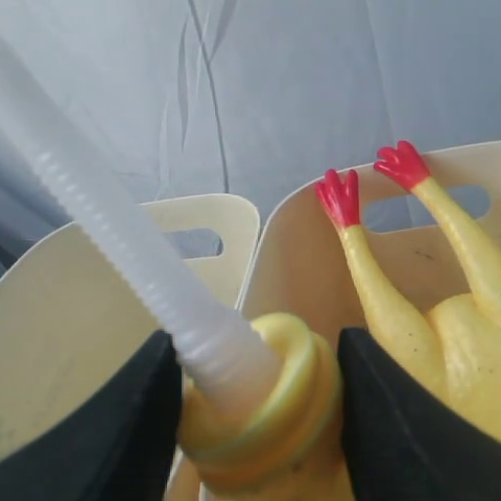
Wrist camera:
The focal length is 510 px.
What distance lies between the chicken located at [271, 427] and the tips of the gripper?
[a] 2.6 cm
[b] 0.8 cm
[c] 1.4 cm
[a] 2.6 cm
What planar nudge makes the fingers point straight at the white ribbed tube located at [124, 252]?
[a] 2.6 cm to the left, then 3.3 cm up
[b] 2.6 cm to the right, then 3.3 cm up
[c] 2.6 cm to the right, then 3.3 cm down
[d] 2.6 cm to the left, then 3.3 cm down
[a] 2.6 cm to the left, then 3.3 cm up
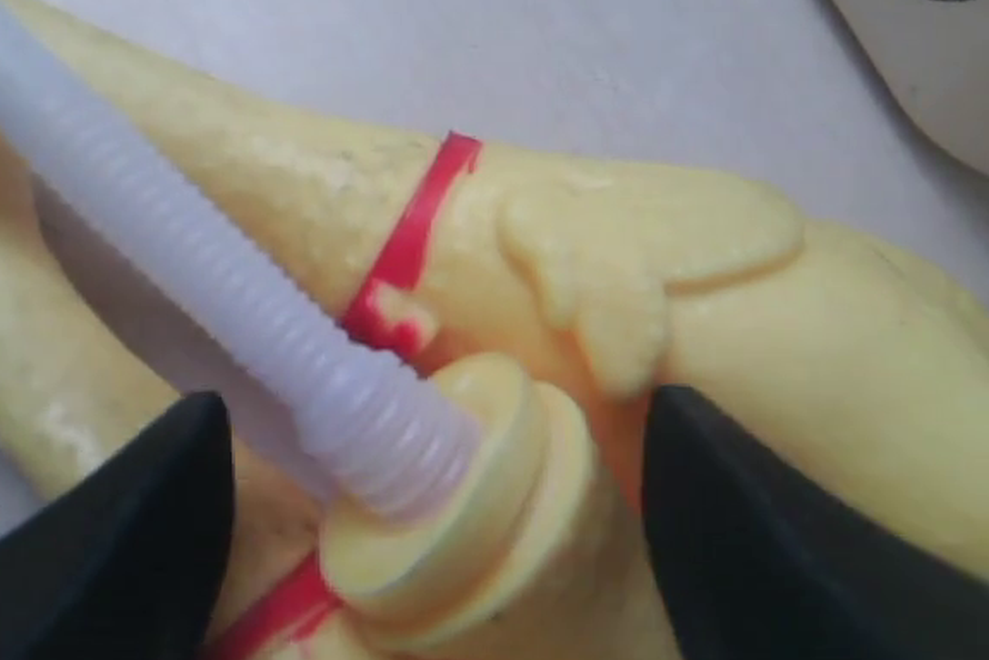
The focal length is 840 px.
What distance lies between the rubber chicken located at [785, 348] and the tips of the gripper?
[a] 5.3 cm
[b] 16.8 cm
[c] 3.0 cm
[d] 9.5 cm
[a] 5.3 cm
